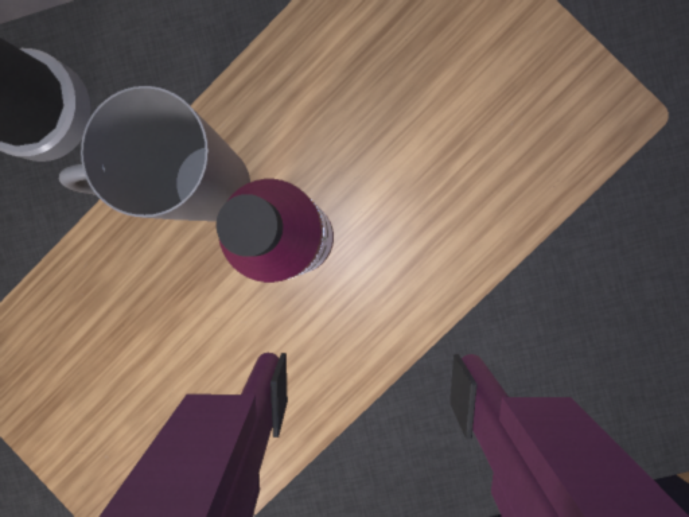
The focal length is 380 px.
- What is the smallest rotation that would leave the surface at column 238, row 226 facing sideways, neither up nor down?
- around 90°
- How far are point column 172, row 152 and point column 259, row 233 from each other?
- around 17cm
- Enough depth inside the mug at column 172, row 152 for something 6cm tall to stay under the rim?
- yes
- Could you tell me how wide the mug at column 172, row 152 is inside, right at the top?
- around 7cm
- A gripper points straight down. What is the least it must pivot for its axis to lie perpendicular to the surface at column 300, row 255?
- around 57°
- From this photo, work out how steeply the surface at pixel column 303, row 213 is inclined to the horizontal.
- around 57°
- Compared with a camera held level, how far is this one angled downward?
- around 87°
